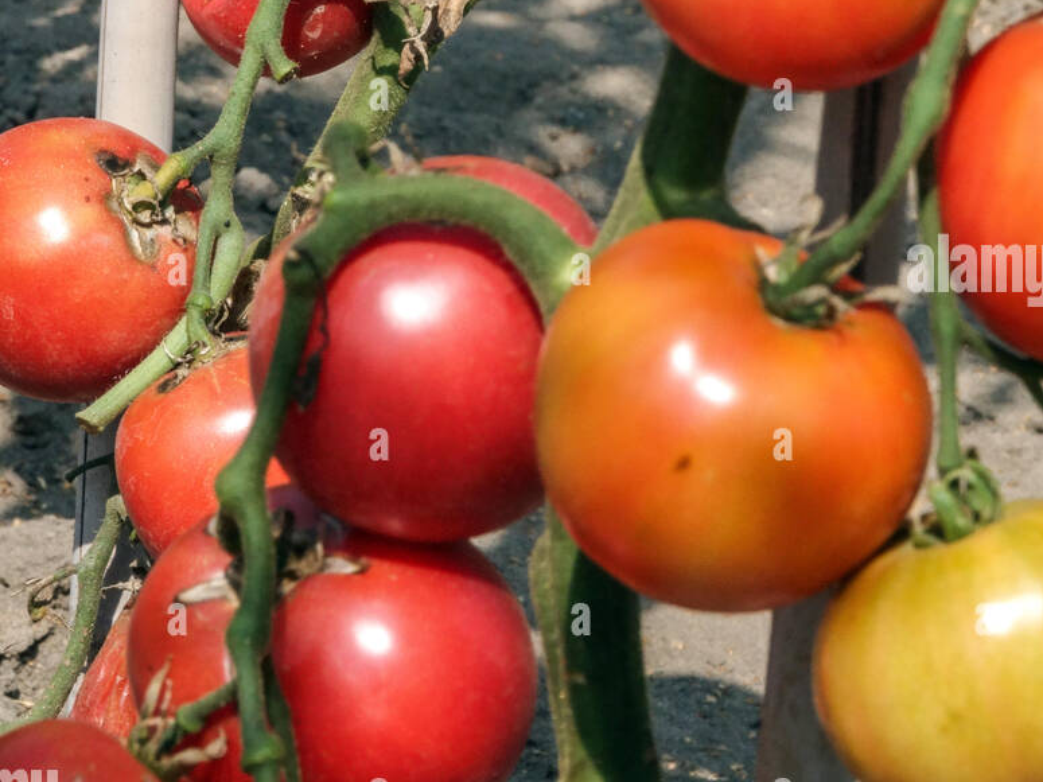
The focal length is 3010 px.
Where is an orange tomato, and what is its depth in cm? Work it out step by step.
Position in the image: (723, 424)
Edges: (555, 315), (891, 529)
Apparent size = sqrt((891 - 555)^2 + (529 - 315)^2) = 398 px
True size: about 6.7 cm
Depth = focal length * true size / apparent size = 3010 * 6.7 / 398 = 50.7 cm
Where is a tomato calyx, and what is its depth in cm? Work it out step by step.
Position in the image: (144, 207)
Edges: (106, 152), (182, 244)
Apparent size = sqrt((182 - 106)^2 + (244 - 152)^2) = 119 px
True size: about 3.0 cm
Depth = focal length * true size / apparent size = 3010 * 3.0 / 119 = 75.9 cm
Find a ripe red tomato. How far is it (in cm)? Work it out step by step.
Position in the image: (361, 668)
Edges: (133, 630), (533, 697)
Apparent size = sqrt((533 - 133)^2 + (697 - 630)^2) = 406 px
True size: about 7.6 cm
Depth = focal length * true size / apparent size = 3010 * 7.6 / 406 = 56.3 cm
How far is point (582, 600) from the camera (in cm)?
56.5
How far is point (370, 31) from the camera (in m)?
0.784
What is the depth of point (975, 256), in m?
0.520
